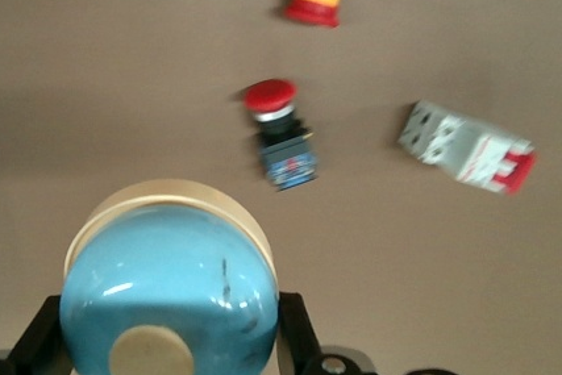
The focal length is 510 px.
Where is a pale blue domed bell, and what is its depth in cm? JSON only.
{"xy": [169, 315], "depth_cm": 11.6}
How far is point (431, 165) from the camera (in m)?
0.429
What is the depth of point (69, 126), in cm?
37.9
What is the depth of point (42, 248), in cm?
41.2
